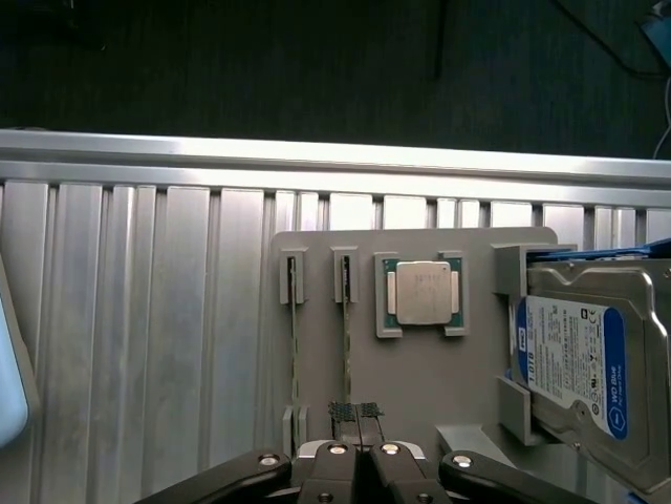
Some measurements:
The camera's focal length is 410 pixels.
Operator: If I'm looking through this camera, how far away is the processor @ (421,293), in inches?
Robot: approx. 11.1 in
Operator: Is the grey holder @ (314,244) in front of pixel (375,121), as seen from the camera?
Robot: yes
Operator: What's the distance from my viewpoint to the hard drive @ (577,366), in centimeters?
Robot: approx. 21.1 cm
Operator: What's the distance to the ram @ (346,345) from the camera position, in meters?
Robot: approx. 0.285 m
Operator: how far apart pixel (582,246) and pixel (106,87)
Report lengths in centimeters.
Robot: approx. 125.6 cm
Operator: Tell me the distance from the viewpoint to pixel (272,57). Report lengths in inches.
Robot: approx. 45.7 in
